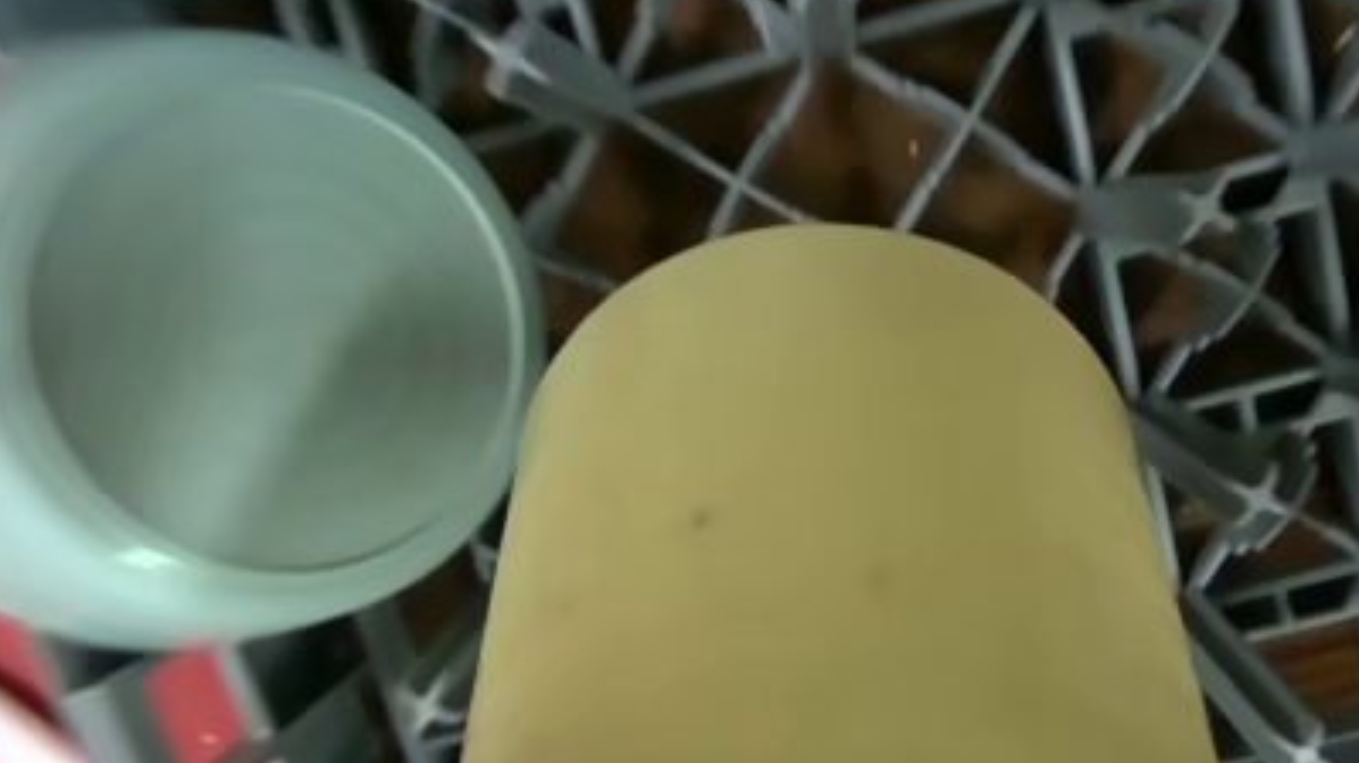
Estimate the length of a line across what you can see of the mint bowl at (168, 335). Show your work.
Real span ≈ 9.6 cm
Opposite edges: (147, 30), (203, 641)
Span in the image = √((203 - 147)² + (641 - 30)²) = 614 px
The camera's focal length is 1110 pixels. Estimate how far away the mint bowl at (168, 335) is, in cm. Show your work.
Depth = focal length × real span / span in the image = 1110 × 9.6 / 614 = 17.4 cm
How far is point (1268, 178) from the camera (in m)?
0.259
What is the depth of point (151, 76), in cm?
16.6
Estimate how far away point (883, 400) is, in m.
0.091
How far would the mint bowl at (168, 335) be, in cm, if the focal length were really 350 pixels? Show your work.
Depth = focal length × real span / span in the image = 350 × 9.6 / 614 = 5.5 cm
